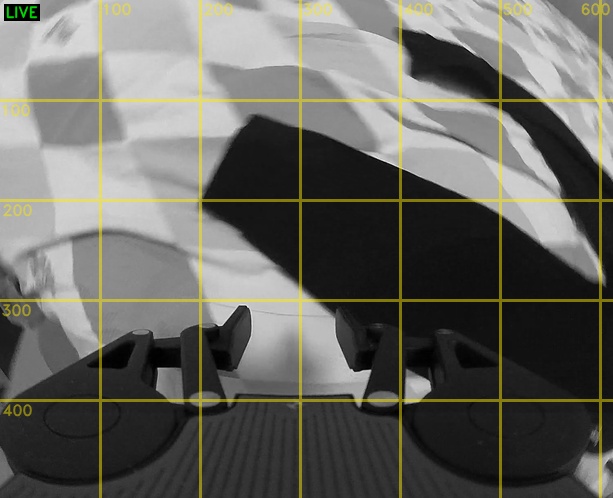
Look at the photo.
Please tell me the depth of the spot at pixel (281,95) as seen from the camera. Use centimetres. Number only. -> 30.2
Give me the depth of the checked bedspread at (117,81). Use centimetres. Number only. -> 25.5
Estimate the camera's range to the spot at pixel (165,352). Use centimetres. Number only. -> 8.7
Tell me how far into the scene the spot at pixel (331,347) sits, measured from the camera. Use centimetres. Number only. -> 25.1
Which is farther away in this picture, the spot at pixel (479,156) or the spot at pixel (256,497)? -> spot at pixel (479,156)
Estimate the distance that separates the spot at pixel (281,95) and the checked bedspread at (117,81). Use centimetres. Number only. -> 19.2
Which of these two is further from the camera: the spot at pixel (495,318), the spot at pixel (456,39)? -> spot at pixel (456,39)
